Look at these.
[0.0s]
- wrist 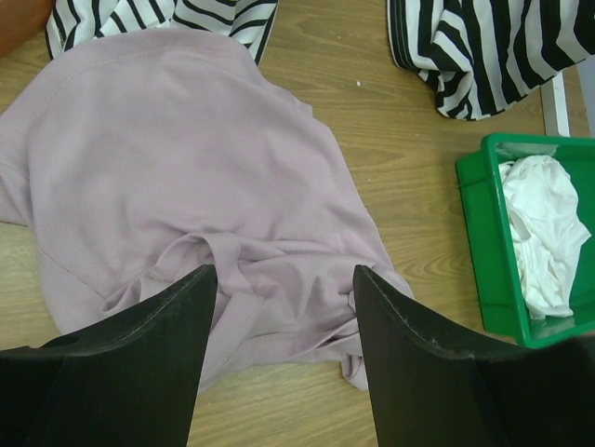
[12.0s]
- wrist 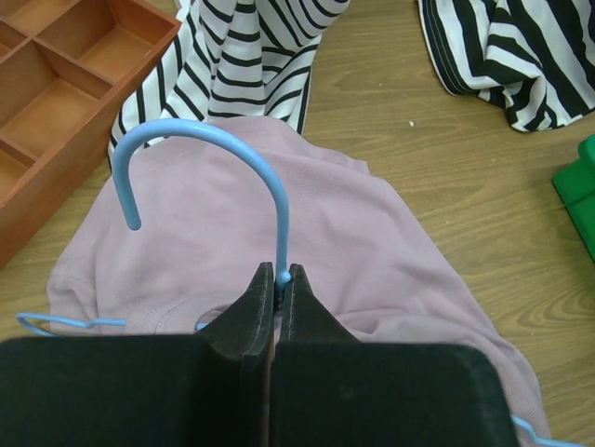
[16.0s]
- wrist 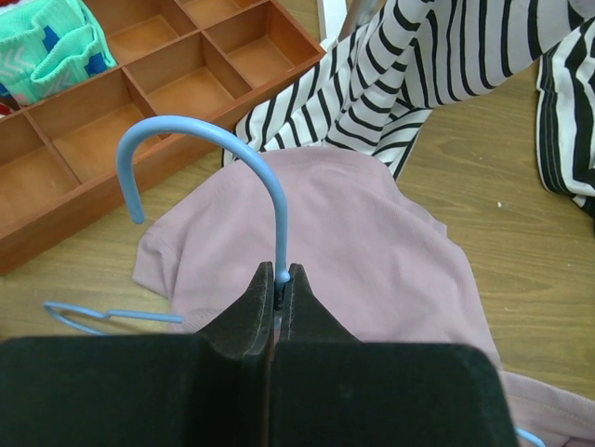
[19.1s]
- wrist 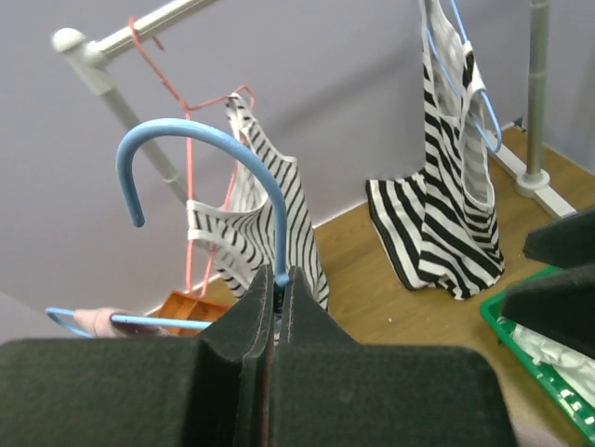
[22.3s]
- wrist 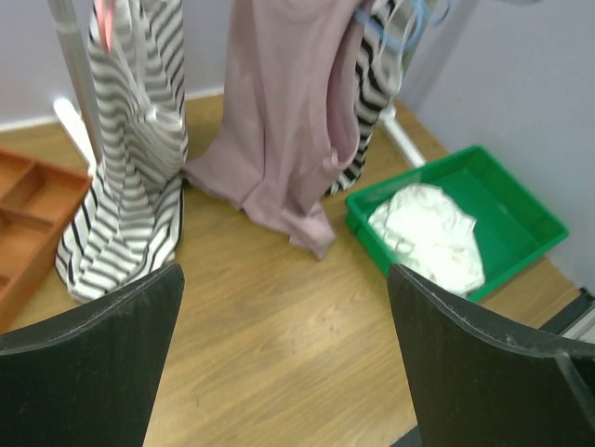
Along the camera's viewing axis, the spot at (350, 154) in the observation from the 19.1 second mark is 31 inches out.
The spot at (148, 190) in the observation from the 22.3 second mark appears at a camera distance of 22 inches.
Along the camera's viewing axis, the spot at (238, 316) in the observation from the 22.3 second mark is 20 inches out.
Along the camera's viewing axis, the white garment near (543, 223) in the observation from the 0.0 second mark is 19 inches out.
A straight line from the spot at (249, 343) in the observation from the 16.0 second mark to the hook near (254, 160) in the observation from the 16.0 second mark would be 2 inches long.
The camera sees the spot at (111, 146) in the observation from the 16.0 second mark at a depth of 13 inches.
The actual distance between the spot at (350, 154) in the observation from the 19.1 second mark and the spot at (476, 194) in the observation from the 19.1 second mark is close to 14 inches.
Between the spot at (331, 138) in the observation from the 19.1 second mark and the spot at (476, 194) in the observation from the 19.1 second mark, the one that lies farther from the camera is the spot at (331, 138) in the observation from the 19.1 second mark.
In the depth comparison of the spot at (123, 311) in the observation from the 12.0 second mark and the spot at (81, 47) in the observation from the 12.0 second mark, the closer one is the spot at (123, 311) in the observation from the 12.0 second mark.
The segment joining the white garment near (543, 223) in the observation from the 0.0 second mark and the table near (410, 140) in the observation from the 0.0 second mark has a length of 9 inches.
